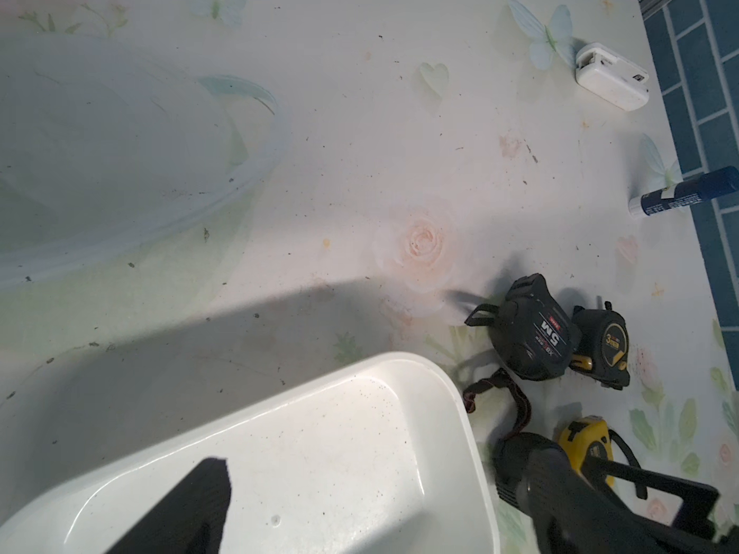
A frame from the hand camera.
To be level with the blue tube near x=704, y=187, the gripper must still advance 11.6 in.
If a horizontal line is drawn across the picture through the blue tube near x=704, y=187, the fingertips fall below it.
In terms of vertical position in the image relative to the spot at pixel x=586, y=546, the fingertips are further up.
